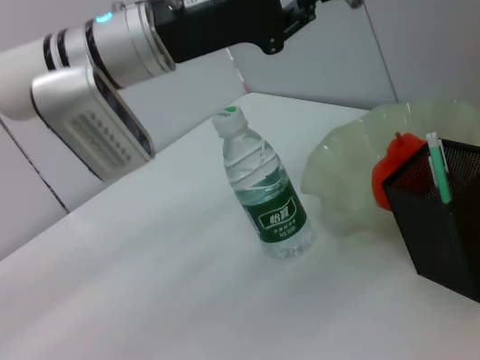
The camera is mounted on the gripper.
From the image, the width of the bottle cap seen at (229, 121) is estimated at 2.9 cm.
